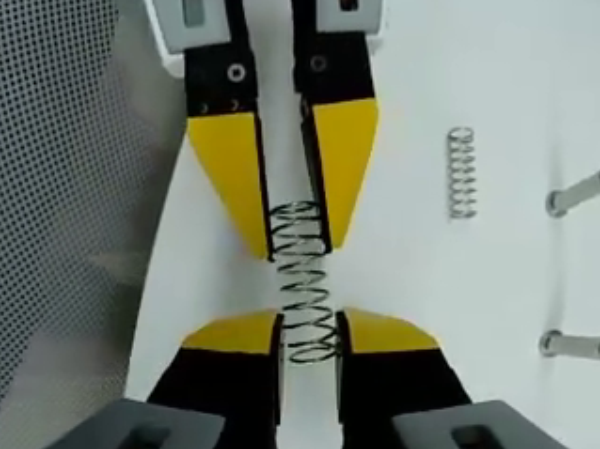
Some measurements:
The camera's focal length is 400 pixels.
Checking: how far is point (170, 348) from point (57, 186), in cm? roughly 10.9 cm
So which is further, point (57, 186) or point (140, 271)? point (140, 271)
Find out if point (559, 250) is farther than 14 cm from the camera yes
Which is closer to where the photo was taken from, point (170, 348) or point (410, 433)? point (410, 433)
